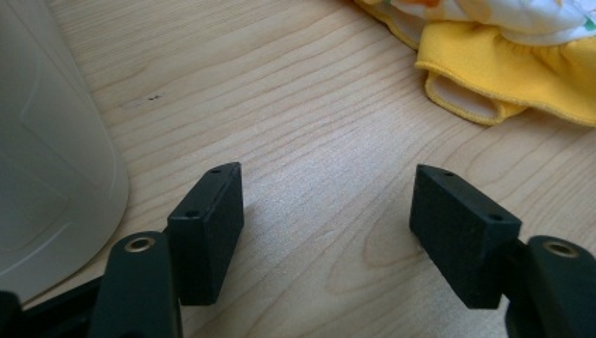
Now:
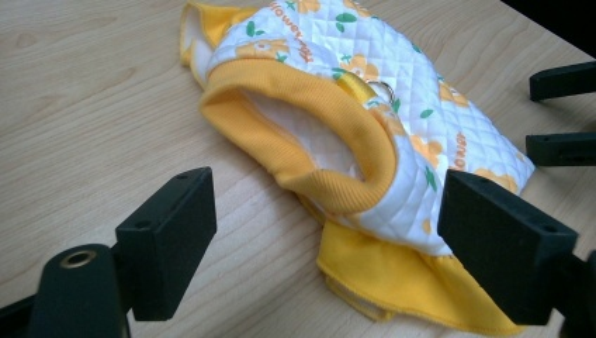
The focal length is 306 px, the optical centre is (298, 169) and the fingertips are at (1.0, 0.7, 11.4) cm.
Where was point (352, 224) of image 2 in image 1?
[461, 10]
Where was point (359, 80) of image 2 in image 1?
out of view
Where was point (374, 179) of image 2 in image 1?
out of view
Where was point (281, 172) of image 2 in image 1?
out of view
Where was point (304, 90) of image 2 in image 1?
out of view
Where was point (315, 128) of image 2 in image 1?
out of view
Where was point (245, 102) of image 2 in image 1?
out of view
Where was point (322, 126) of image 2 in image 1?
out of view
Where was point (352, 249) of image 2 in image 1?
[457, 44]
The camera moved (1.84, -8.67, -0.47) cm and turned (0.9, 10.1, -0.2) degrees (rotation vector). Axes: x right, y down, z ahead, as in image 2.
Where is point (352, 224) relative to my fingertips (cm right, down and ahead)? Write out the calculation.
Match in image 1: (461, 10)
Lens distortion: small
Without the rotation = (461, 10) rotated by (-0.9, -10.1, 0.2) degrees = (397, 28)
Shift in y = 28 − 224 = -196 px
Pixels from centre = 28 − 169 = -141 px
Depth = (focal length × move down − pixels from centre × move ahead) ÷ shift = (306 × (-8.67) − (-141) × (-0.47)) ÷ (-196) = (-2653.02 − 66.27) ÷ (-196) = -2719.29 ÷ (-196) = 13.9 cm
Right of the camera = (x − centre x) × depth ÷ focal length = (352 − 298) × 13.9 ÷ 306 = 2.5 cm
Down from the camera = (y − centre y) × depth ÷ focal length = (224 − 169) × 13.9 ÷ 306 = 2.5 cm
From the fingertips = (right, down, depth) − fingertips = (2.5, 2.5, 13.9) − (1.0, 0.7, 11.4) = (1.5, 1.8, 2.5) cm
Between the fingers? no
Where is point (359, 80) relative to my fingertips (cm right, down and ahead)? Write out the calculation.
Match in image 1: out of view, so can't triangulate
Depth ≈ 16.5 cm
Right of the camera = (x − centre x) × depth ÷ focal length = (359 − 298) × 16.5 ÷ 306 = 3.3 cm
Down from the camera = (y − centre y) × depth ÷ focal length = (80 − 169) × 16.5 ÷ 306 = -4.8 cm
From the fingertips = (right, down, depth) − fingertips = (3.3, -4.8, 16.5) − (1.0, 0.7, 11.4) = (2.3, -5.5, 5.1) cm
Between the fingers? no
